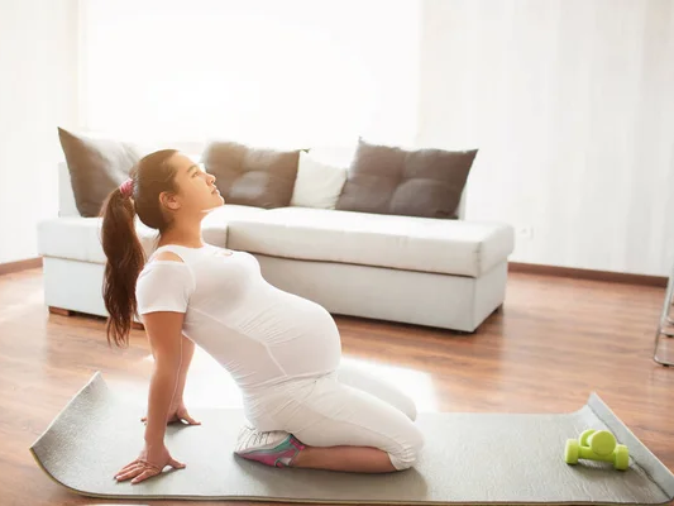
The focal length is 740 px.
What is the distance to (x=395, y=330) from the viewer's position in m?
3.37

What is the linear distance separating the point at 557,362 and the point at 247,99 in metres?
3.21

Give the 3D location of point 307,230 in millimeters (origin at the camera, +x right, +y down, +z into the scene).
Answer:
(-137, -104, 3476)

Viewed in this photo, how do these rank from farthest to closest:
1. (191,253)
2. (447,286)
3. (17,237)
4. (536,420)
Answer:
(17,237), (447,286), (536,420), (191,253)

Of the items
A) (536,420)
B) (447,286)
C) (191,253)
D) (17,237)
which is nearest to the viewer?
(191,253)

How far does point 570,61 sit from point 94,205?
3063 mm

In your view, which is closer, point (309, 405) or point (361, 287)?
point (309, 405)

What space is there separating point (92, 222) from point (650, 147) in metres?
3.32

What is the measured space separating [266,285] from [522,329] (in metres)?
1.85

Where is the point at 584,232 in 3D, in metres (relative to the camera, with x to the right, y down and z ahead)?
(1.60, -0.14, 4.78)

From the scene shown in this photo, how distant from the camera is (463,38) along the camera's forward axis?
4.95 meters

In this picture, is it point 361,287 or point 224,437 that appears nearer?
point 224,437

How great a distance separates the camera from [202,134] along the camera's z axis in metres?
5.42

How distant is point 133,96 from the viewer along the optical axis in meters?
5.47

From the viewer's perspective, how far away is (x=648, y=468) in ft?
6.28

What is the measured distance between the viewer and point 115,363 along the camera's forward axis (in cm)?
278

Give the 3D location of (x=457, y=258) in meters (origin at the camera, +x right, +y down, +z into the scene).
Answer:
(0.52, 0.02, 3.21)

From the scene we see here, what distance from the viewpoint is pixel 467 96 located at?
4994 mm

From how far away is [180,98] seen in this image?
5.44 meters

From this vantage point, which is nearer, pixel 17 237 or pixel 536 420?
pixel 536 420

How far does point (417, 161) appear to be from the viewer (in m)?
3.93

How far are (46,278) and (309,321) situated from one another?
6.88ft

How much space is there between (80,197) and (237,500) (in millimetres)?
2261
